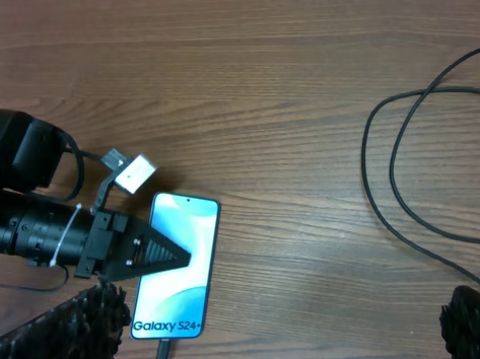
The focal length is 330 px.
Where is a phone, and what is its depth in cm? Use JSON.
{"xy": [173, 289], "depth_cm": 36.9}
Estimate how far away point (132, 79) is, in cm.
46.0
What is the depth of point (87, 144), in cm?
44.8
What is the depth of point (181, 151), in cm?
42.7
